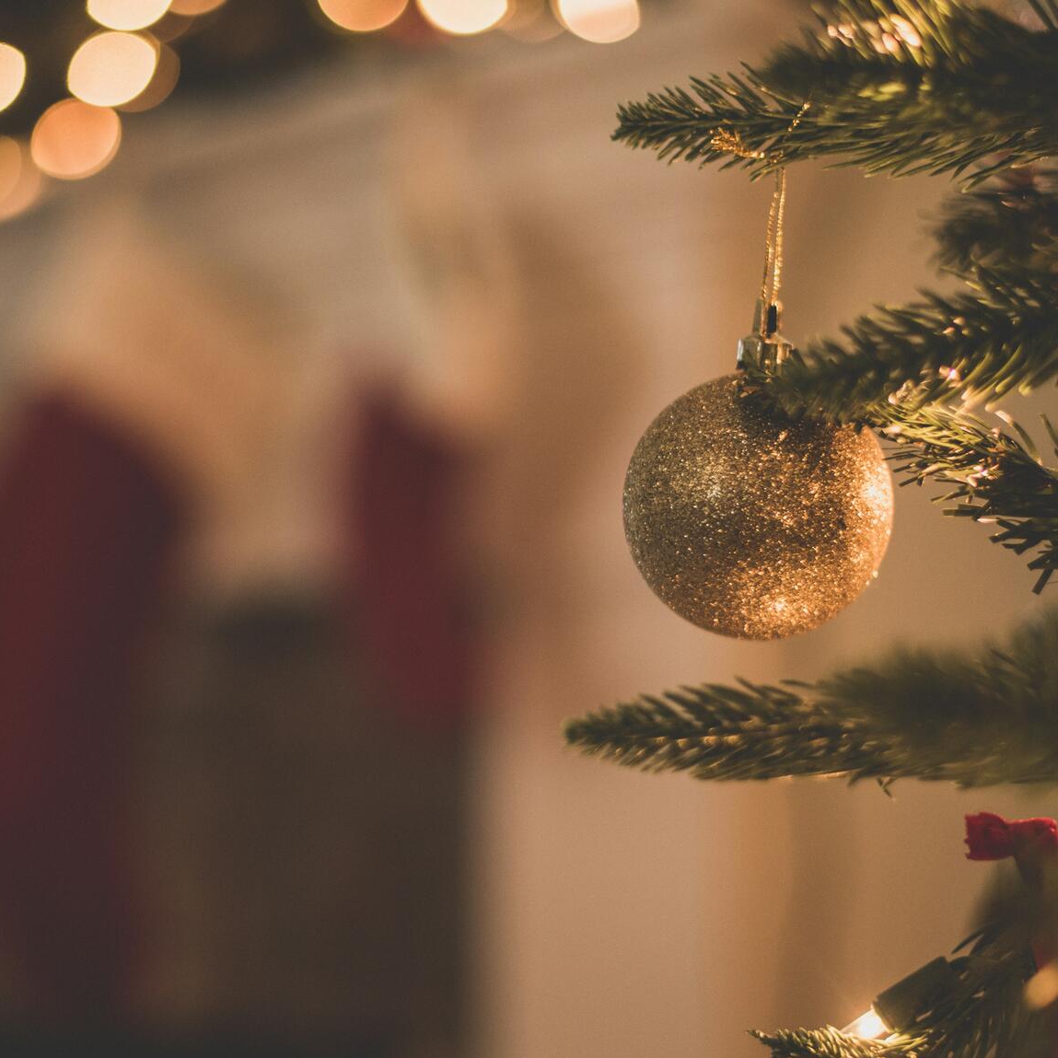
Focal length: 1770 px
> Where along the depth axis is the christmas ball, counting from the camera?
38.8 centimetres.
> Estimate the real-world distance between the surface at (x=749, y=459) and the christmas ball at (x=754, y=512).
1.2 centimetres.
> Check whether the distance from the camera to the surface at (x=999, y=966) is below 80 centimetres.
Yep.
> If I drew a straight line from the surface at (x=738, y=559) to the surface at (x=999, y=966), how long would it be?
10.4 centimetres.
